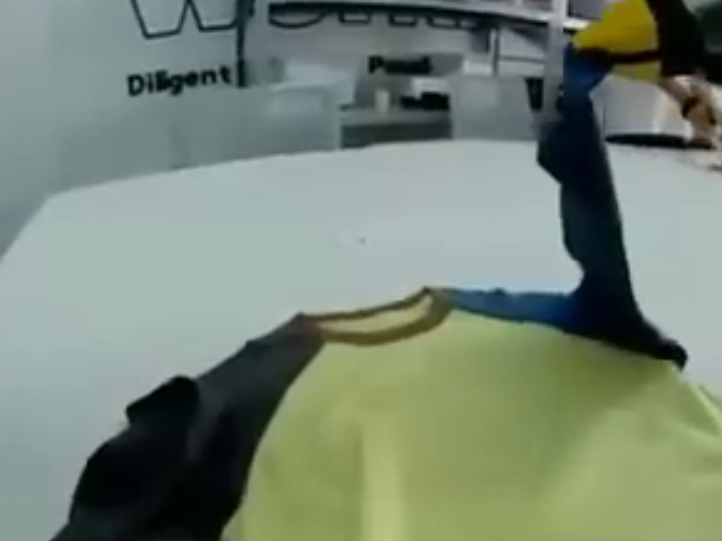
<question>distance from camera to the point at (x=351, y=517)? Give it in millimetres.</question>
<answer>Roughly 241 millimeters.</answer>
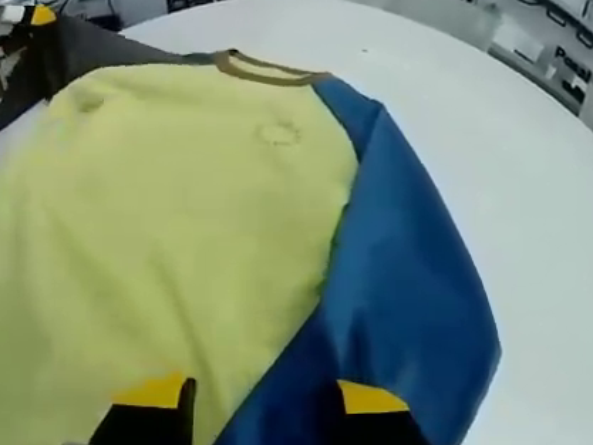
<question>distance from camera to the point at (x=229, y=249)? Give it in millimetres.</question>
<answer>Roughly 153 millimeters.</answer>
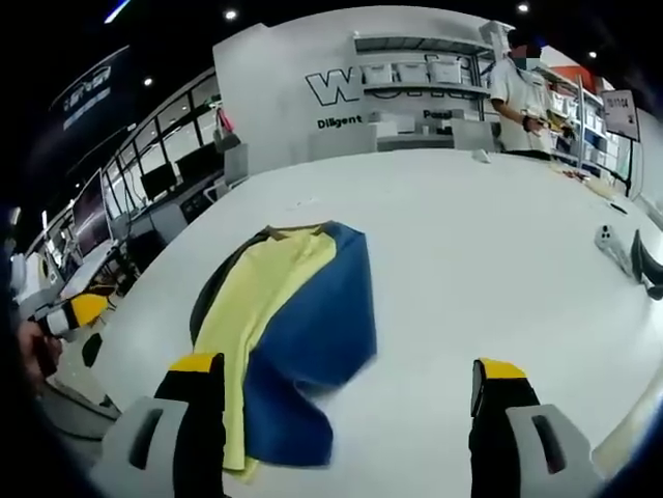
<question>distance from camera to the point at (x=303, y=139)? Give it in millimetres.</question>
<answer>Roughly 2403 millimeters.</answer>
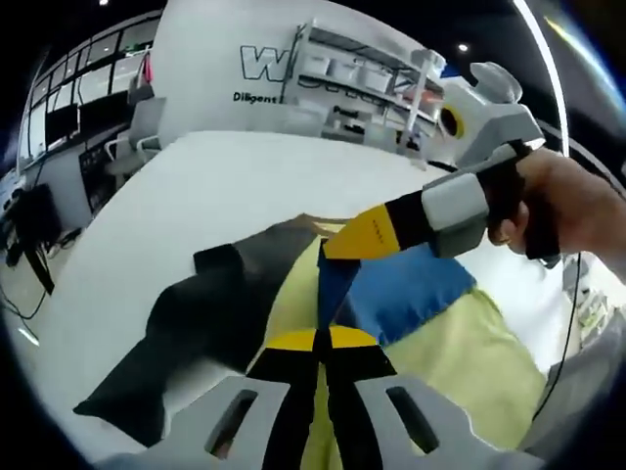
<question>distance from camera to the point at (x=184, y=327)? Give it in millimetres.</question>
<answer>Roughly 118 millimeters.</answer>
